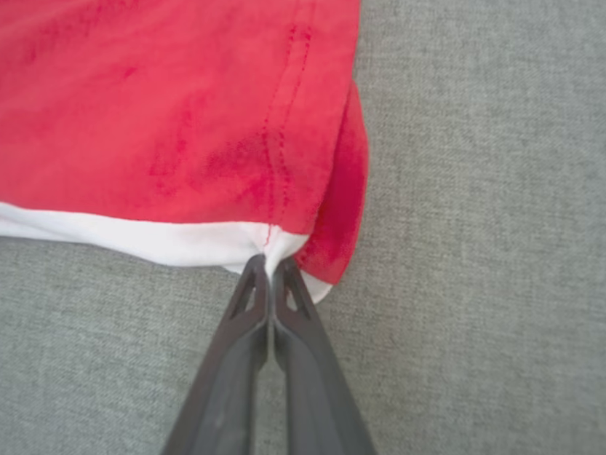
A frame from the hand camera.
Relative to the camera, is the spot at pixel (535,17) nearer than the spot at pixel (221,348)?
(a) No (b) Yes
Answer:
a
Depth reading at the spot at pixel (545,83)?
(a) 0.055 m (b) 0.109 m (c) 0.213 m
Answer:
b
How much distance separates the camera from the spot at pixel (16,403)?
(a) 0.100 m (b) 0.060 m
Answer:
a
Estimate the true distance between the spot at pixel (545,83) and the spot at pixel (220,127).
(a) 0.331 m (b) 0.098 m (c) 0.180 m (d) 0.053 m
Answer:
b
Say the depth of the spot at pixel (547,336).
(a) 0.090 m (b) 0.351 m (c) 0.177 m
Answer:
a
